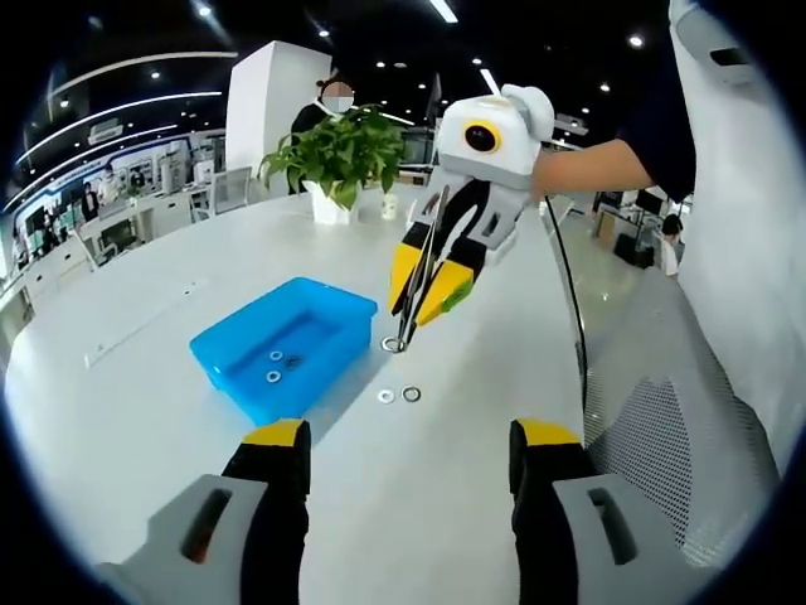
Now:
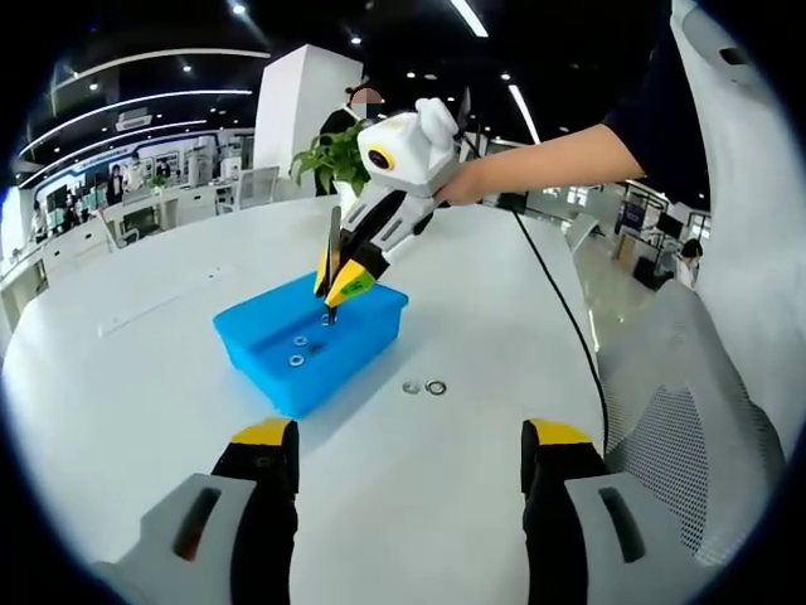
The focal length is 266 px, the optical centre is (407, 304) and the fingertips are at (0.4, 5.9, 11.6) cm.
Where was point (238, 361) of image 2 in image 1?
[218, 381]
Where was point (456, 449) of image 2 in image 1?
[435, 456]
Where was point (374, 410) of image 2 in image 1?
[353, 421]
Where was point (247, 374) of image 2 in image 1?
[228, 394]
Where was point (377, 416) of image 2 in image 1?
[356, 428]
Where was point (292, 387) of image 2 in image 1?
[271, 404]
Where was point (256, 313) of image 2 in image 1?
[232, 330]
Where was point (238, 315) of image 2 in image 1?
[215, 335]
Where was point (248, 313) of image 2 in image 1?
[225, 331]
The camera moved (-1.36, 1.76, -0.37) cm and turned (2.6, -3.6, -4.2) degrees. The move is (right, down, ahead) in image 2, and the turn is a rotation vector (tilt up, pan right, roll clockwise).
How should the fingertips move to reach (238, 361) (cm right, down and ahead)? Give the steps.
Same point in image 1: (218, 381)
Lens distortion: too large to triangulate
Estimated depth ≈ 19.7 cm
Right of the camera ≈ -14.9 cm
Down from the camera ≈ 5.0 cm
From the fingertips = (right, down, depth) − fingertips = (-14.9, 5.0, 19.7) − (0.4, 5.9, 11.6) = (-15.3, -0.9, 8.1) cm
Between the fingers? no
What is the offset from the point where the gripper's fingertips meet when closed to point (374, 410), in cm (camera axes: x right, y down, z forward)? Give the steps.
Same point in image 1: (353, 421)
Lens distortion: too large to triangulate
Estimated depth ≈ 21.0 cm
Right of the camera ≈ -2.8 cm
Down from the camera ≈ 8.9 cm
From the fingertips = (right, down, depth) − fingertips = (-2.8, 8.9, 21.0) − (0.4, 5.9, 11.6) = (-3.2, 3.0, 9.4) cm
Between the fingers? no
